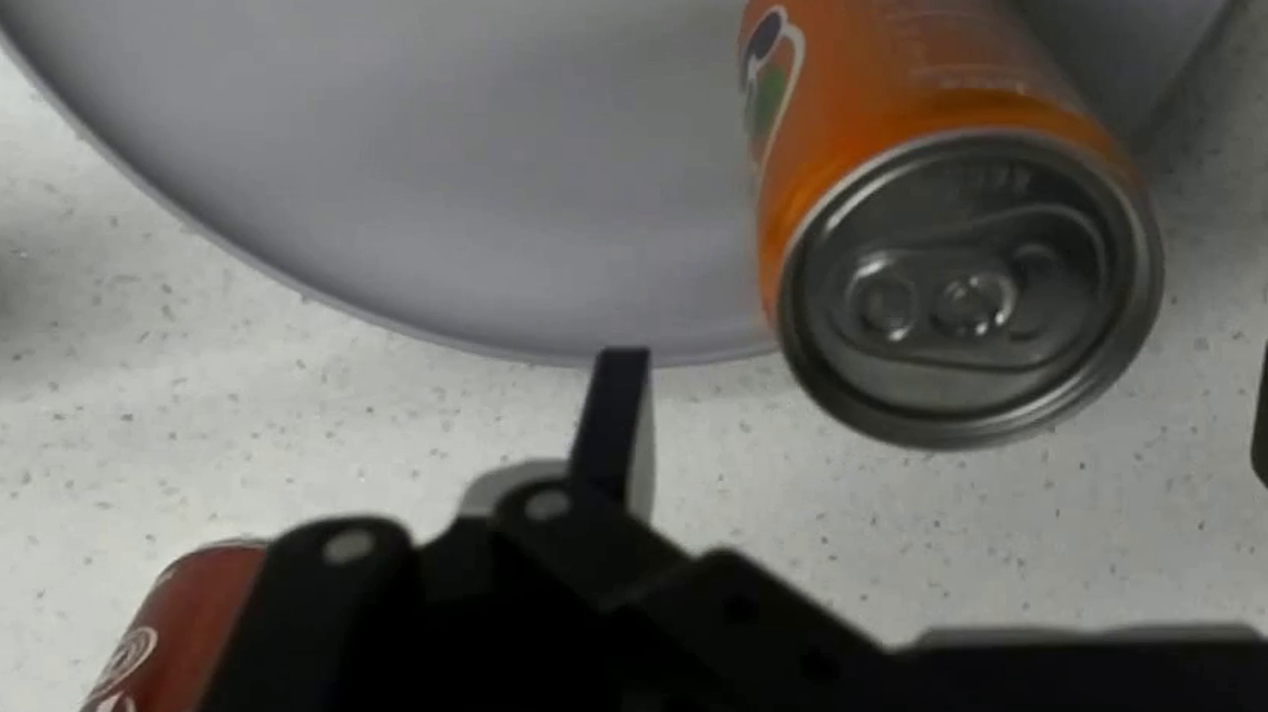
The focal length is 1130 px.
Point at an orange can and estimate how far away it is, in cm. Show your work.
Position in the image: (957, 236)
Endpoints: (759, 260), (1083, 103)
Apparent span = sqrt((1083 - 759)^2 + (260 - 103)^2) = 360 px
Physical span ≈ 4.9 cm
Depth = focal length * physical span / apparent span = 1130 * 4.9 / 360 = 15.4 cm
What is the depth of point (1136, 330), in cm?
16.1
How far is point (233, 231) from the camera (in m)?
0.25
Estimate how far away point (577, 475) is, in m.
0.12
